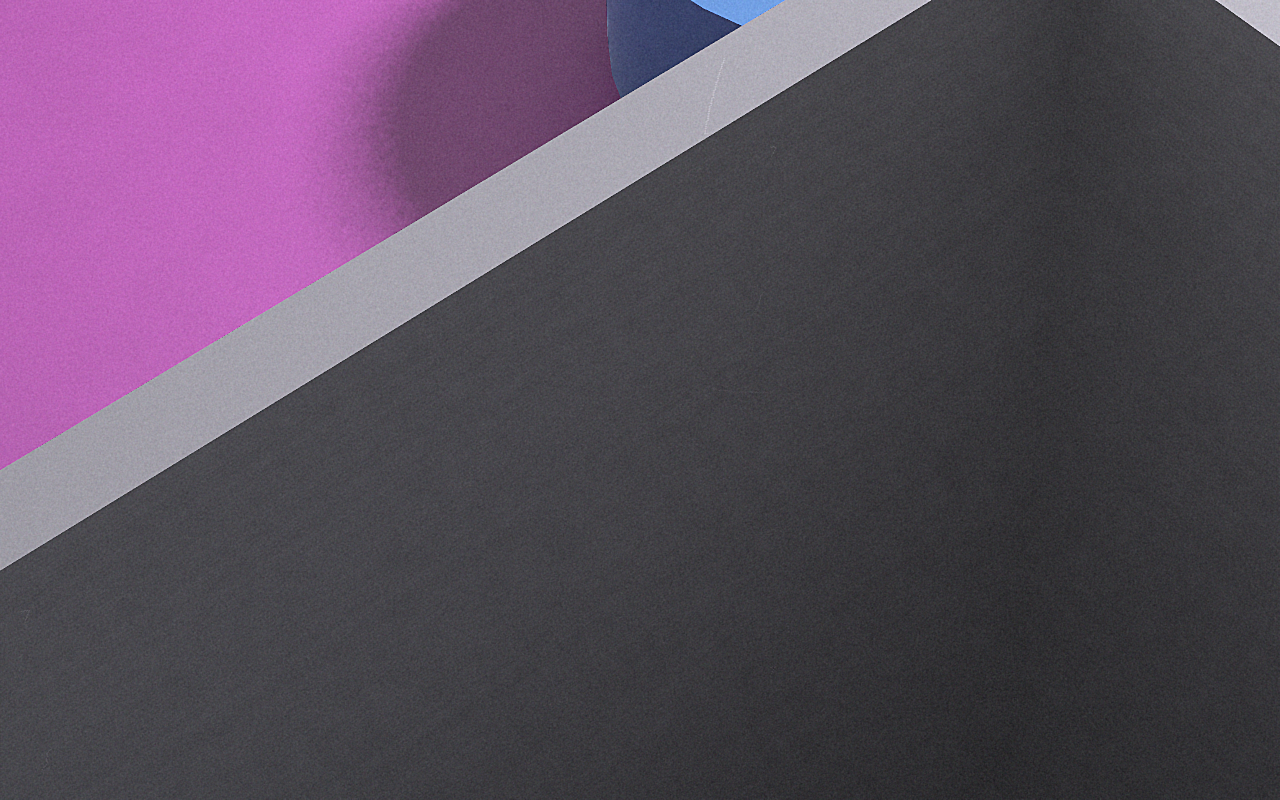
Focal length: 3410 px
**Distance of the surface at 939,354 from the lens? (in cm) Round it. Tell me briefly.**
Around 43 cm.

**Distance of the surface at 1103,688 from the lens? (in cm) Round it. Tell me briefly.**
Around 48 cm.

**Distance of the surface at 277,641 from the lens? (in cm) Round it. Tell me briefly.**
Around 37 cm.

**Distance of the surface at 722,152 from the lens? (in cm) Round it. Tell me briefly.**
Around 37 cm.

